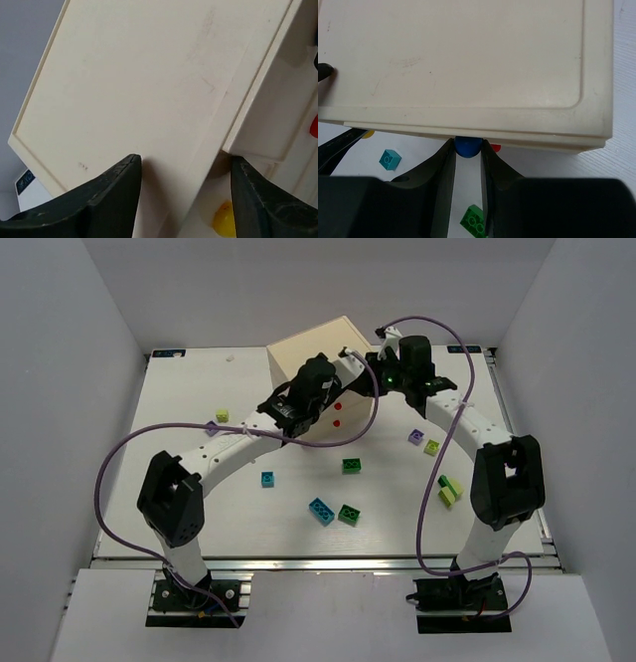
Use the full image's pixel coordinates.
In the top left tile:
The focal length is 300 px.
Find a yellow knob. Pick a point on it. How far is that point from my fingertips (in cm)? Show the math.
Where the fingertips would meet: at (185, 162), depth ≈ 14.9 cm
Yellow knob: at (224, 219), depth ≈ 15.6 cm
Ahead = object depth - fingertip depth = 15.6 - 14.9 = 0.7 cm
Right of the fingertips ≈ 2.0 cm
Down from the fingertips ≈ 3.1 cm
Total distance = sqrt(ahead^2 + right^2 + down^2) = sqrt(0.7^2 + 2.0^2 + 3.1^2) = 3.8 cm
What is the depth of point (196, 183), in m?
0.13
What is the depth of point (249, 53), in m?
0.13
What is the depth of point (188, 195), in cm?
13.2
